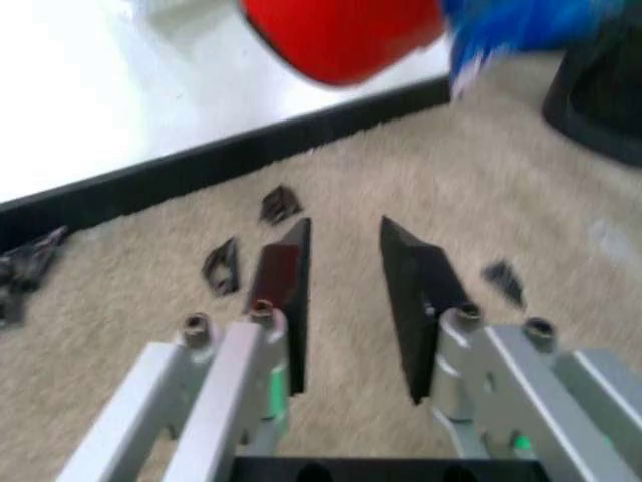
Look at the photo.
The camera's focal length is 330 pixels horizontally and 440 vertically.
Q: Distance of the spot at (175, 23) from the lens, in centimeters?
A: 36.0 centimeters
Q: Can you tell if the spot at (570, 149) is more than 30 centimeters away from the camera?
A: yes
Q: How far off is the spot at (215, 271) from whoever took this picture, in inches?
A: 15.6 inches
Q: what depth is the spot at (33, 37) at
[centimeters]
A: 30.6 centimeters
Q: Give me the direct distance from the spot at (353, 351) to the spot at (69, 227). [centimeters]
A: 36.4 centimeters
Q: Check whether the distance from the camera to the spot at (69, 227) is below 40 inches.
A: yes
